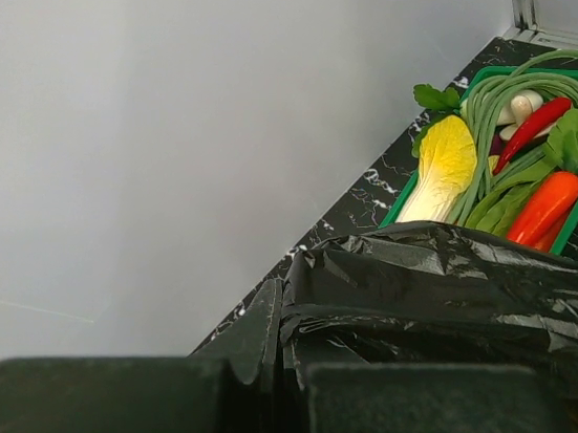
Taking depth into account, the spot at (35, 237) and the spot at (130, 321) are 9.2 inches apart.
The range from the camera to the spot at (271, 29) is 23.2 inches.
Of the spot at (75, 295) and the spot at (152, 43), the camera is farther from the spot at (75, 295).
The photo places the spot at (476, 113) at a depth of 25.3 inches.
